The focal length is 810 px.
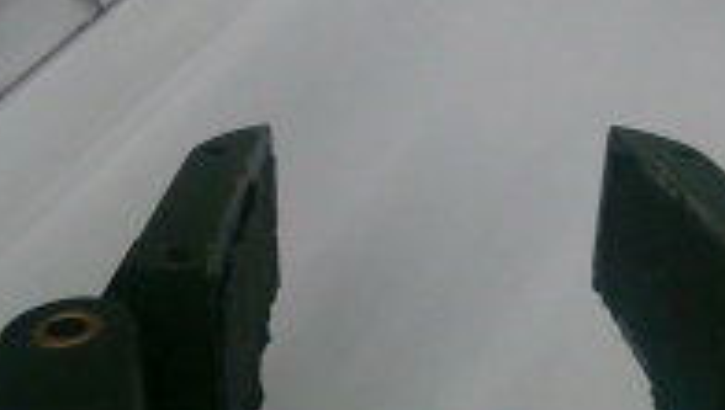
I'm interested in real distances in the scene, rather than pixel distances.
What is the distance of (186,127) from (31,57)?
0.164ft

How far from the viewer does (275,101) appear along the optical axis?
0.23 metres

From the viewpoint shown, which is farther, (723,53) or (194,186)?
(723,53)

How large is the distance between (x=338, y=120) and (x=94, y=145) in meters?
0.07

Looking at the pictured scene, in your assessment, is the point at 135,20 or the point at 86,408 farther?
the point at 135,20

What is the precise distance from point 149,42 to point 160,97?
21mm

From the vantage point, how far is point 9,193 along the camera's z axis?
8.64 inches

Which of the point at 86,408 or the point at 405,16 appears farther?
the point at 405,16

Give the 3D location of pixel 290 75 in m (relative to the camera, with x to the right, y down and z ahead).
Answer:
(-0.022, -0.039, 0.238)

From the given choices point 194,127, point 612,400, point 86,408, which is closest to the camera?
point 86,408

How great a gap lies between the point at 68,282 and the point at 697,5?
0.680 ft

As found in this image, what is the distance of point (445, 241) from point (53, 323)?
0.510 ft

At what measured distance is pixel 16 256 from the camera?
0.696 feet

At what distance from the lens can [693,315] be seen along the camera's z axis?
0.08 metres

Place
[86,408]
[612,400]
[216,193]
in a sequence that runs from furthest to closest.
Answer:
[612,400] → [216,193] → [86,408]

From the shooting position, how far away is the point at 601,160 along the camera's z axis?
22.9cm

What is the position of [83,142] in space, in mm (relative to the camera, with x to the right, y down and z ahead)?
(-79, -18, 226)

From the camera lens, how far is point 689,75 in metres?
0.24

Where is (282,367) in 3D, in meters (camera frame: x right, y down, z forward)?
(-0.020, 0.040, 0.203)

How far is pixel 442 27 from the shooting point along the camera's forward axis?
0.25 metres

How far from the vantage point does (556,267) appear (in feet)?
0.71

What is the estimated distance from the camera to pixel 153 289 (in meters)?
0.07
